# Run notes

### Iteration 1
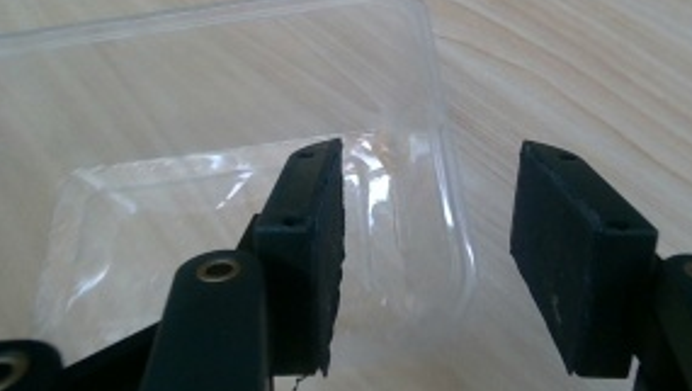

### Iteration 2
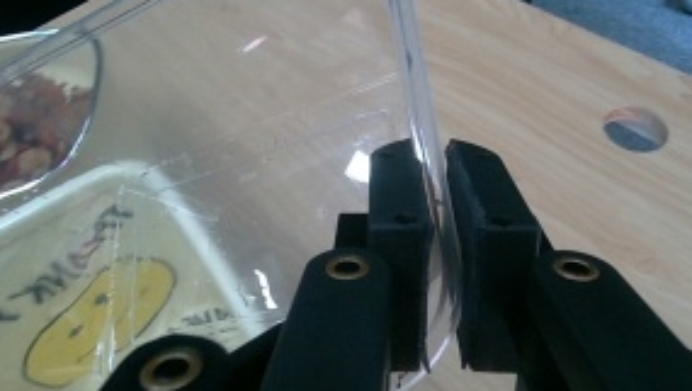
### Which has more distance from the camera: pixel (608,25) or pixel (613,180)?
Pixel (608,25).

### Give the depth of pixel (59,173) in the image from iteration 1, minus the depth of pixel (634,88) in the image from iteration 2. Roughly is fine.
-21 cm.

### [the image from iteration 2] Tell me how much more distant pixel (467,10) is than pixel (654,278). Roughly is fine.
18 cm.

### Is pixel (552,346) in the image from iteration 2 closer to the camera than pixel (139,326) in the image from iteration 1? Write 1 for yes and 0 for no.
1

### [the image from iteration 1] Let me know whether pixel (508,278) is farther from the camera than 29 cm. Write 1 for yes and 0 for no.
0

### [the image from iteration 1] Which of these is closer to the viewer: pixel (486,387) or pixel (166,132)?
Pixel (486,387).

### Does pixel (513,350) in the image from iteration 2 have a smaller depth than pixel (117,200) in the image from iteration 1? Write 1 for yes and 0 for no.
1

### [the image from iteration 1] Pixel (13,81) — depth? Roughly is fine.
26 cm.

